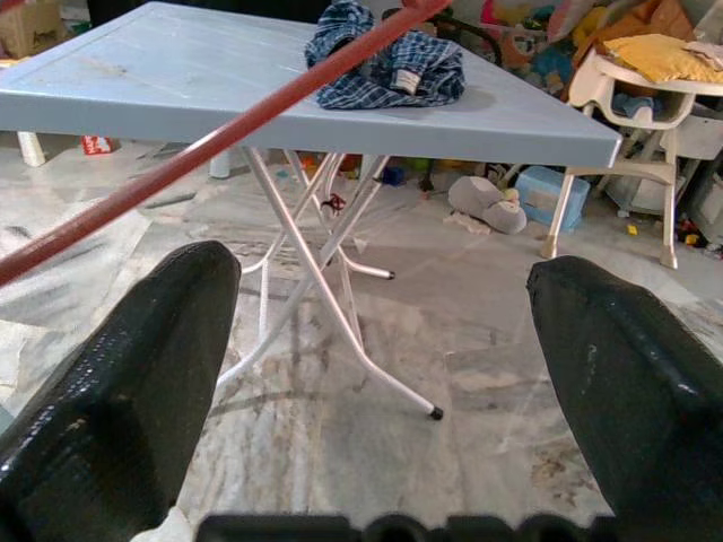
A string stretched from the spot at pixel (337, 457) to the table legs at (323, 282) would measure 39.2 centimeters.
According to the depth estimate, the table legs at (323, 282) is 93.0 centimeters from the camera.
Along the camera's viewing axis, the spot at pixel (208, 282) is 8.5 centimeters out.
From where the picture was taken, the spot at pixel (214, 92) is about 57.8 centimeters away.
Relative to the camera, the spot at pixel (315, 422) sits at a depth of 108.0 centimeters.
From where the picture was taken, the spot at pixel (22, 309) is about 126.4 centimeters away.
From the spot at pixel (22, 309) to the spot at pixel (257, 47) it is 98.9 centimeters.
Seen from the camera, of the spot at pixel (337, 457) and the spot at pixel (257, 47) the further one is the spot at pixel (337, 457).
